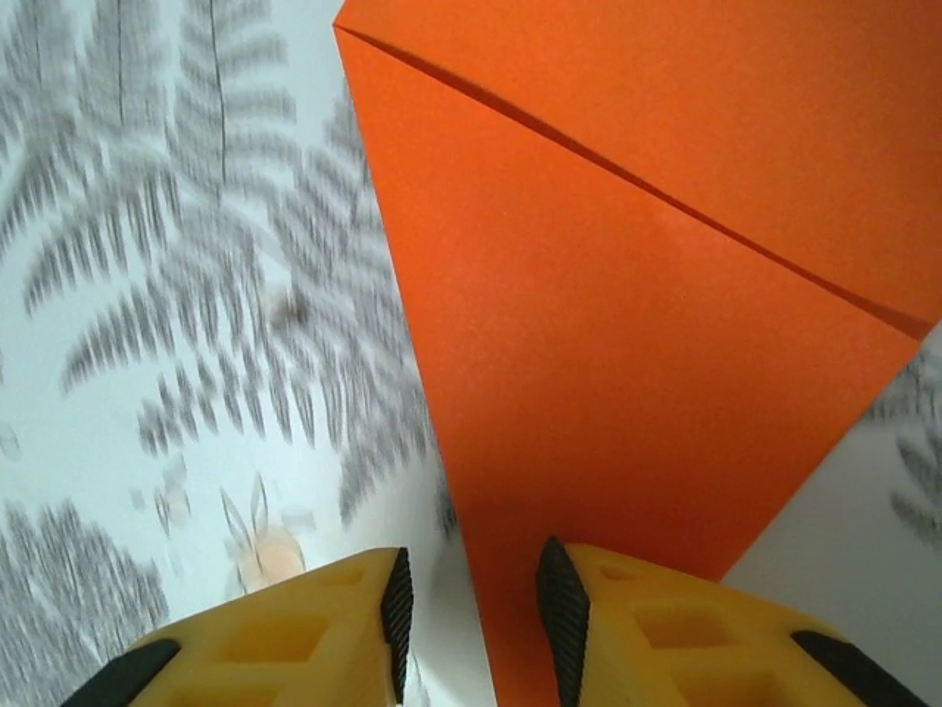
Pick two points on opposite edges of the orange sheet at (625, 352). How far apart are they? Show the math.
Actual size ~ 7.0 cm
Opposite edges: (417, 352), (911, 352)
Size in the image = 911 - 417 = 494 px
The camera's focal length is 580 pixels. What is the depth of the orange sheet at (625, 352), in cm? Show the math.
Depth = focal length * actual size / size in the image = 580 * 7.0 / 494 = 8.2 cm
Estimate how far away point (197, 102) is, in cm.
10.2
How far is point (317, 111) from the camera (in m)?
0.10
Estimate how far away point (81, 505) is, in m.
0.12
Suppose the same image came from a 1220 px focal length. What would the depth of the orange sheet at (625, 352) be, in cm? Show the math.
Depth = focal length * actual size / size in the image = 1220 * 7.0 / 494 = 17.3 cm
